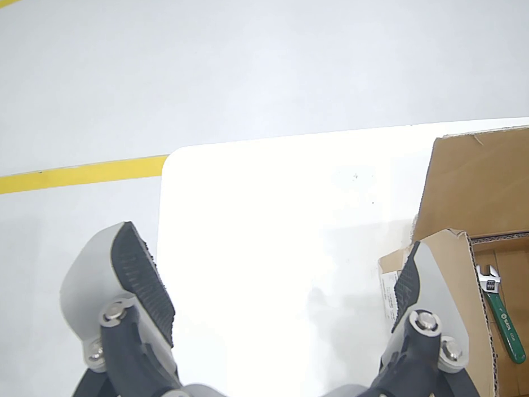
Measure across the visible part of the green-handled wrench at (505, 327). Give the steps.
True size ~ 13.6 cm
Edges: (488, 274), (517, 363)
Size in the image = sqrt((517 - 488)**2 + (363 - 274)**2) = 94 px
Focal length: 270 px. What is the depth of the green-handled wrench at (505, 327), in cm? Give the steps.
Distance = focal length * true size / size in the image = 270 * 13.6 / 94 = 39.1 cm
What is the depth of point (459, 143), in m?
0.209
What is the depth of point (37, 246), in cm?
126.8
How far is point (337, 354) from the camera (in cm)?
42.4
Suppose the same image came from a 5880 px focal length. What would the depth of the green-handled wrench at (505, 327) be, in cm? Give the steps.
Distance = focal length * true size / size in the image = 5880 * 13.6 / 94 = 850.7 cm
